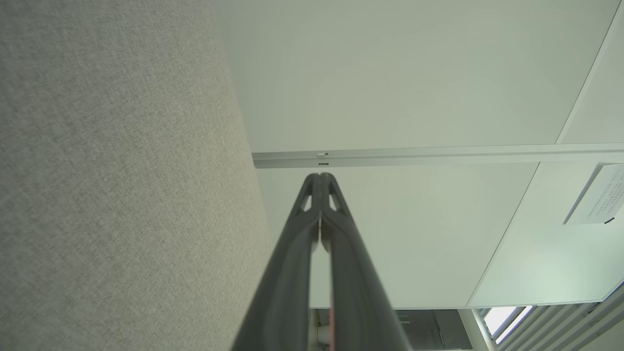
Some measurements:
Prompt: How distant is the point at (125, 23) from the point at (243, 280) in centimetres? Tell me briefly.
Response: It comes to 33.1 centimeters.

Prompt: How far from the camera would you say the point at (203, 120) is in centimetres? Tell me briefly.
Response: The camera is 25.5 centimeters from the point at (203, 120).

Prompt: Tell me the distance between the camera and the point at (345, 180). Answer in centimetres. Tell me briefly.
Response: Close to 83.0 centimeters.

